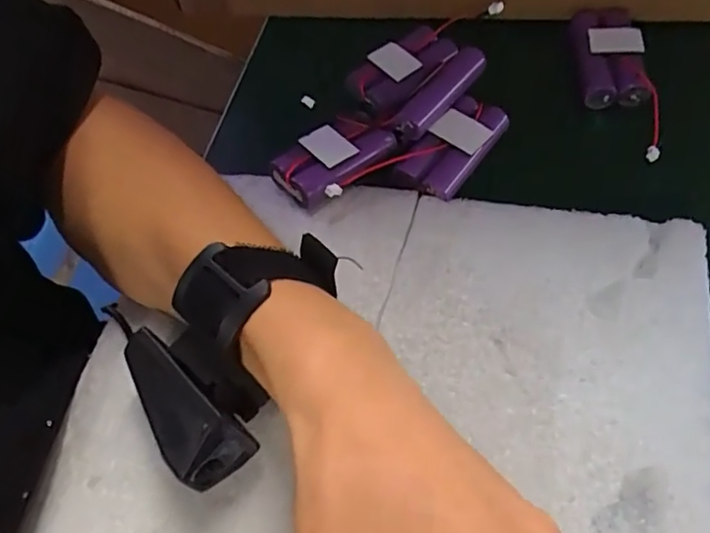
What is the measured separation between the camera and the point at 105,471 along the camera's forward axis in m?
0.251

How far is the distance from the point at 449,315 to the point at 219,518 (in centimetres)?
13.3

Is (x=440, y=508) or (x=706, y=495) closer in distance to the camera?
(x=440, y=508)

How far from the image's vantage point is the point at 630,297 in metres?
0.265

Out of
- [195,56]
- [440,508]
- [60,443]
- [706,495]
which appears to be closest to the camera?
[440,508]

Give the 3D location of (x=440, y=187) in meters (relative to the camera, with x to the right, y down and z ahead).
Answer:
(0.046, -0.043, 0.306)

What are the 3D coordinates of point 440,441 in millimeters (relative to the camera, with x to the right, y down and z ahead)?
(27, 56, 185)

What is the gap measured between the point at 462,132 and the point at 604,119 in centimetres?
10.0

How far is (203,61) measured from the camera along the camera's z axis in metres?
0.640

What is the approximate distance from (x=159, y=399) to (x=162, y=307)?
4.7 cm

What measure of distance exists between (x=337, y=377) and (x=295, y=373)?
1.4 centimetres

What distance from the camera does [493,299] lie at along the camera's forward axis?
0.271m

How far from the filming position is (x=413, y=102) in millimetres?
326

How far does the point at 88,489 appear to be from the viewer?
0.248 metres

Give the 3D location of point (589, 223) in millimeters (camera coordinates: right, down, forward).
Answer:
(119, -22, 286)

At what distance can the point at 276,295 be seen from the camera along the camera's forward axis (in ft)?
0.698

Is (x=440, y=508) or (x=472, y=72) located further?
(x=472, y=72)

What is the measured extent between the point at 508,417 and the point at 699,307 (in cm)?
10.3

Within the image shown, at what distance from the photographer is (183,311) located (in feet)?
0.746

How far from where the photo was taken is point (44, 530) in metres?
0.240

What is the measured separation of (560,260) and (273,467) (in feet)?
0.540

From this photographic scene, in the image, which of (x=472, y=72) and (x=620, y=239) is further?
(x=472, y=72)

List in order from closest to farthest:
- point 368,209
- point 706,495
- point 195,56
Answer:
point 706,495, point 368,209, point 195,56
